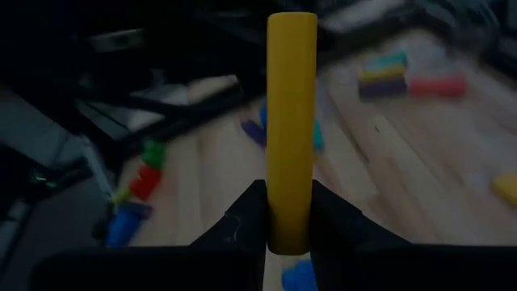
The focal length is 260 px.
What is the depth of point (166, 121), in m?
0.62
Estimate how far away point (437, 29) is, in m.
0.50
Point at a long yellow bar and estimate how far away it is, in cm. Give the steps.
Pixel: (292, 121)
Edges: (266, 133), (313, 134)
Apparent size = sqrt((313 - 266)**2 + (134 - 133)**2) = 47 px
True size ~ 1.5 cm
Depth = focal length * true size / apparent size = 260 * 1.5 / 47 = 8.3 cm
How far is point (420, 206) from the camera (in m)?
0.33
